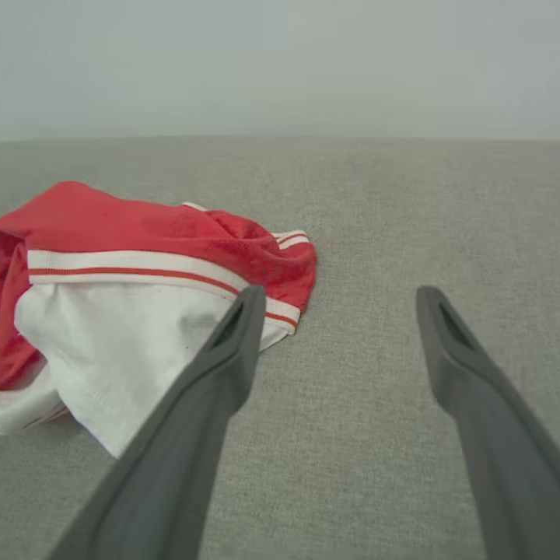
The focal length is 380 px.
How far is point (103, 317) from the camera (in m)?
0.195
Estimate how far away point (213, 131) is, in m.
0.657
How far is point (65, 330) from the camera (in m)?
0.188
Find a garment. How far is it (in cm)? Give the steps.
Pixel: (121, 273)
Opposite edges: (104, 446), (150, 203)
Size in the image = sqrt((150 - 104)^2 + (446 - 203)^2) = 247 px
Actual size: about 14.1 cm
Distance from the camera = focal length * actual size / size in the image = 380 * 14.1 / 247 = 21.7 cm
